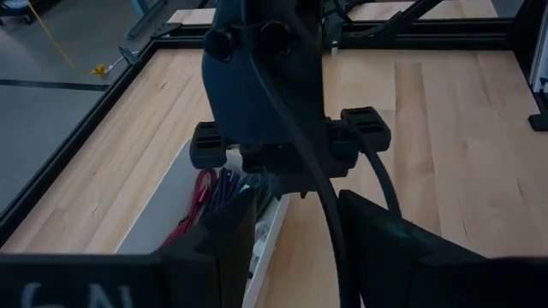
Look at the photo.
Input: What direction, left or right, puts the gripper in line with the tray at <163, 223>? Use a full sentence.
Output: The side of the gripper that the tray at <163, 223> is on is the left.
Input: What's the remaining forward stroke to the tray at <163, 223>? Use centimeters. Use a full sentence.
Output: The axial distance from the jaws to the tray at <163, 223> is 17.9 centimeters.
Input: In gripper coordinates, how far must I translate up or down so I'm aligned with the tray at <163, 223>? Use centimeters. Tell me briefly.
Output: Shift 12.7 centimeters down.
